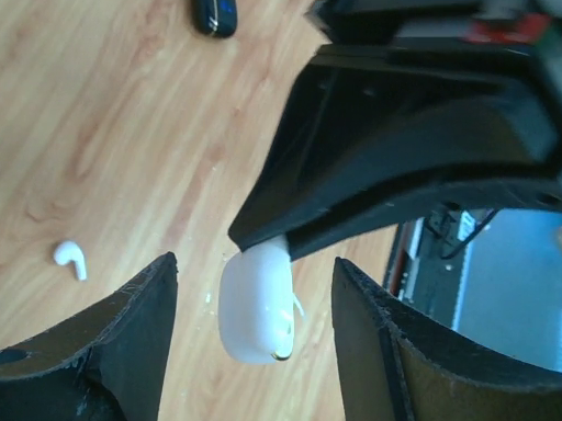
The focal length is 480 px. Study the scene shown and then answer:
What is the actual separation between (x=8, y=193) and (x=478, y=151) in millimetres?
306

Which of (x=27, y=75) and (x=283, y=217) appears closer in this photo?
(x=283, y=217)

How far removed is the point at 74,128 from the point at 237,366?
246 mm

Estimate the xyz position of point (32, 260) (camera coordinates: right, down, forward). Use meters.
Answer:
(-0.175, 0.035, 0.323)

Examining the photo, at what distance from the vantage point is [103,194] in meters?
0.362

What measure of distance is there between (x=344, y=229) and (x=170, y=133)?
0.875 ft

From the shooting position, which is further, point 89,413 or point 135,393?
point 135,393

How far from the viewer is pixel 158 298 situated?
0.116 meters

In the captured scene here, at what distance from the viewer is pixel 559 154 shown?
0.434ft

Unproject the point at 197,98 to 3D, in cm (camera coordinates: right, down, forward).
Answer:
(-7.7, -10.2, 42.9)

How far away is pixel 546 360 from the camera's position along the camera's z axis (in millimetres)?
831

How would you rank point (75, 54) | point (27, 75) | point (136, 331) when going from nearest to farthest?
point (136, 331) < point (27, 75) < point (75, 54)

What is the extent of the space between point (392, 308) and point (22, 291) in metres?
0.293

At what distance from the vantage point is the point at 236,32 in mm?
468

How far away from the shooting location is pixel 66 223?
34.1 centimetres

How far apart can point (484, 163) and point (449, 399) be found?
0.319ft

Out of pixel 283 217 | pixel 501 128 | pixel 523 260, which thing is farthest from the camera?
pixel 523 260

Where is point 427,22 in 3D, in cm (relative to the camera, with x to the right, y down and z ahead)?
(4.3, -5.5, 14.0)

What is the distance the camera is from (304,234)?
0.188m

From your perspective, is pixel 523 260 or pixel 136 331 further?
pixel 523 260

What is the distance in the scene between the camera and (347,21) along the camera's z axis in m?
0.169

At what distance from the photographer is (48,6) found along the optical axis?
350mm

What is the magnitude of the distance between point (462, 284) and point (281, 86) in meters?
0.392
